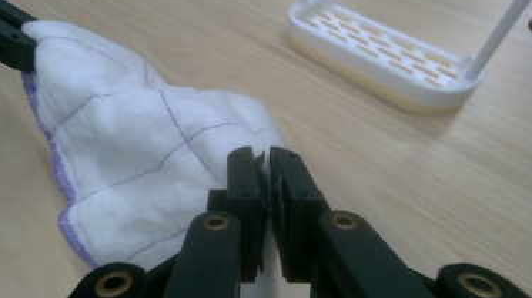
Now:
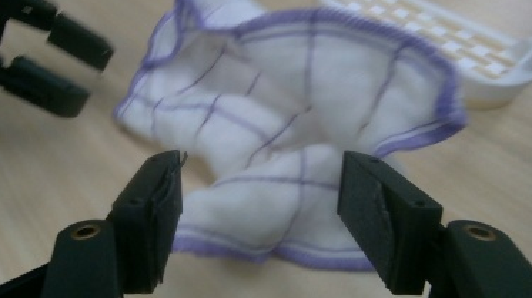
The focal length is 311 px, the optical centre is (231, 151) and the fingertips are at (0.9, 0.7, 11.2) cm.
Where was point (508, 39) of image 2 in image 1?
[453, 56]
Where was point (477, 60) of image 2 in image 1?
[427, 73]
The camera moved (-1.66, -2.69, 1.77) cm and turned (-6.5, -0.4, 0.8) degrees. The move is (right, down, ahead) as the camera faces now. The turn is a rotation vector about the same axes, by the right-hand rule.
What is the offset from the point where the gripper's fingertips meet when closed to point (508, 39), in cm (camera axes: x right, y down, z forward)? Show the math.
In image 1: (453, 56)
Lens distortion: small
With the camera's turn undone = (453, 56) rotated by (6.5, 0.4, -0.8) degrees = (464, 12)
Parallax in x = 464 - 508 = -44 px
Pixels from centre = 464 - 231 = 233 px
Depth = (focal length · move right - pixels from centre · move ahead) / parallax = (311 · (-1.66) - 233 · 1.77) / (-44) = (-516.26 - 412.41) / (-44) = -928.67 / (-44) = 21.1 cm
Right of the camera = (x - centre x) · depth / focal length = (508 - 231) · 21.1 / 311 = 18.8 cm
Down from the camera = (y - centre y) · depth / focal length = (39 - 151) · 21.1 / 311 = -7.6 cm
Offset = (right, down, depth) - fingertips = (18.8, -7.6, 21.1) - (0.9, 0.7, 11.2) = (17.9, -8.3, 9.9) cm
Would the fingertips close on that exact spot? no
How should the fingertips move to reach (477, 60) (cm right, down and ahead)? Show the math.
In image 1: (427, 73)
Lens distortion: small
With the camera's turn undone = (427, 73) rotated by (6.5, 0.4, -0.8) degrees = (436, 31)
Parallax in x = 436 - 477 = -41 px
Pixels from centre = 436 - 231 = 205 px
Depth = (focal length · move right - pixels from centre · move ahead) / parallax = (311 · (-1.66) - 205 · 1.77) / (-41) = (-516.26 - 362.85) / (-41) = -879.11 / (-41) = 21.4 cm
Right of the camera ≈ 17.1 cm
Down from the camera ≈ -6.3 cm
Offset = (right, down, depth) - fingertips = (17.1, -6.3, 21.4) - (0.9, 0.7, 11.2) = (16.2, -7.0, 10.2) cm
Would the fingertips close on that exact spot? no
